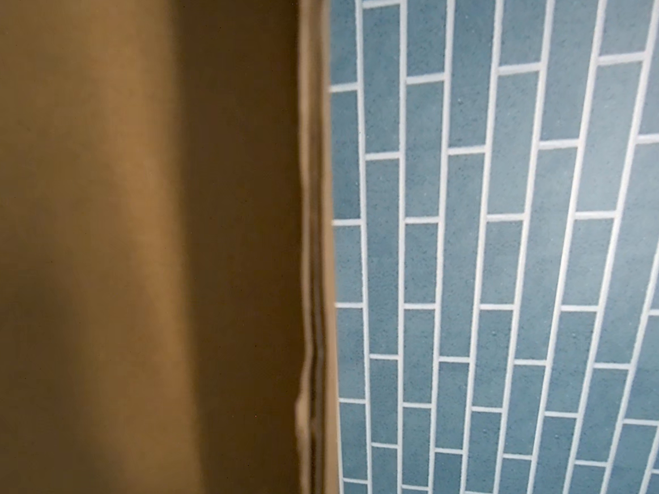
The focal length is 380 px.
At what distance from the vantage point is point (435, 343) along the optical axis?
449mm

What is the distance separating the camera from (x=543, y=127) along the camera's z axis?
38.5cm

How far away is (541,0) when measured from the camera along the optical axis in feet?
1.203

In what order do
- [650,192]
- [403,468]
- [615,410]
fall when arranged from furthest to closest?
[403,468] > [615,410] > [650,192]

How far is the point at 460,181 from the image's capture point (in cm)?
40.7

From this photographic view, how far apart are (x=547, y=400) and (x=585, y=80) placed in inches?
12.43

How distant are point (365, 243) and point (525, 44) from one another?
0.222 meters

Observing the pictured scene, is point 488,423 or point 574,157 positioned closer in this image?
point 574,157

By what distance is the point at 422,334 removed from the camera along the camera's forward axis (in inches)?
17.65

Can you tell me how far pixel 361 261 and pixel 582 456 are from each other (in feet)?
1.147

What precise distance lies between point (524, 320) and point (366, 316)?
17.3 cm

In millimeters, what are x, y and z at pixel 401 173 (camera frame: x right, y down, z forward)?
(75, -69, 416)

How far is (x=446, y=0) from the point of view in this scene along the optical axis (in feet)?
1.246

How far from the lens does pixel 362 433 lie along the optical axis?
0.493 meters

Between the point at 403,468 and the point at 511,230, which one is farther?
the point at 403,468

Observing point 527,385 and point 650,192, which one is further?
point 527,385

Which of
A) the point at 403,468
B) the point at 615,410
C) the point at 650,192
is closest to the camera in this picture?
the point at 650,192

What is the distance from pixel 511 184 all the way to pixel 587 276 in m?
0.121

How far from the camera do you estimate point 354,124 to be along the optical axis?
41.4 cm

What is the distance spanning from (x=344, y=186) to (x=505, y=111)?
16.6 cm

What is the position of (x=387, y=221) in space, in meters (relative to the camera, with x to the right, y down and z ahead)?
(0.064, -0.023, 0.429)

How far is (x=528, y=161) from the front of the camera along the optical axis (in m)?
0.393

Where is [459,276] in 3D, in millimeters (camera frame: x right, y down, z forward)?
(143, 33, 427)
